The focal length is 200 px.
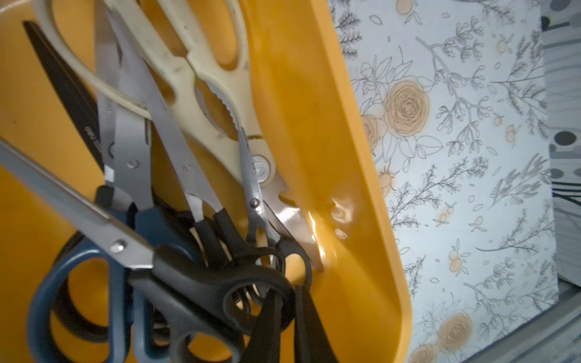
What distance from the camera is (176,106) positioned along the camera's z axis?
98 millimetres

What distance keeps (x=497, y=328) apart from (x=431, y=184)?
0.558ft

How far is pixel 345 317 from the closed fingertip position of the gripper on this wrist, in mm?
56

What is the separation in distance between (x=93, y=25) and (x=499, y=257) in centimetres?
34.3

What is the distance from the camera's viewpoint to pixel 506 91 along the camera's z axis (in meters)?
0.168

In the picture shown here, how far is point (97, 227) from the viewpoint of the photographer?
81 millimetres

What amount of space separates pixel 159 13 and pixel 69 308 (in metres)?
0.144

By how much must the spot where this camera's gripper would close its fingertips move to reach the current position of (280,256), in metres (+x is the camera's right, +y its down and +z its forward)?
(-0.005, -0.009, 0.027)

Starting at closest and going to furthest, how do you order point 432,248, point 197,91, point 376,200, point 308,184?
point 376,200 → point 197,91 → point 308,184 → point 432,248

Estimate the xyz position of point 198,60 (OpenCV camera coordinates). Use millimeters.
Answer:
(-44, -55, 100)

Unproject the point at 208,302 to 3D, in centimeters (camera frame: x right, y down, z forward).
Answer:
(-3.4, 4.9, 8.8)

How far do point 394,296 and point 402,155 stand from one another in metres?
0.101

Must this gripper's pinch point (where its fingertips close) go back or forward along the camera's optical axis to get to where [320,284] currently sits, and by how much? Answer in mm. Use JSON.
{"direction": "forward", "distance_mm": 53}

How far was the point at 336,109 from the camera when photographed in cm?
7.7

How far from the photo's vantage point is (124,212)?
3.73 inches

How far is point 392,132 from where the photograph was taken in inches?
5.97

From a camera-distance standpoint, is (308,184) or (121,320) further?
(308,184)

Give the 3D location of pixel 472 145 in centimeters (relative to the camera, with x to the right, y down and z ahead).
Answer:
(15.3, -2.8, 16.8)

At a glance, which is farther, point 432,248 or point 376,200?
point 432,248

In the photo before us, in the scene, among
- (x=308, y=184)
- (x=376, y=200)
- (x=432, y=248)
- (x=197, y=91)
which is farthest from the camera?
(x=432, y=248)

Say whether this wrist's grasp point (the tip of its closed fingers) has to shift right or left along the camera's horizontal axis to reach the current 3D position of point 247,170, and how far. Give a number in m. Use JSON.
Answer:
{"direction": "left", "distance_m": 0.022}

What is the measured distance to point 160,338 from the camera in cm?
10.0

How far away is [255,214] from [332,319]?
84mm

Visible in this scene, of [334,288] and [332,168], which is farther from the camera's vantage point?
[334,288]

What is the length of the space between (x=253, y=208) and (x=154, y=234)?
0.048 m

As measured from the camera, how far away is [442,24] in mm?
149

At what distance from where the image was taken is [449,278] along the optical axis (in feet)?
0.597
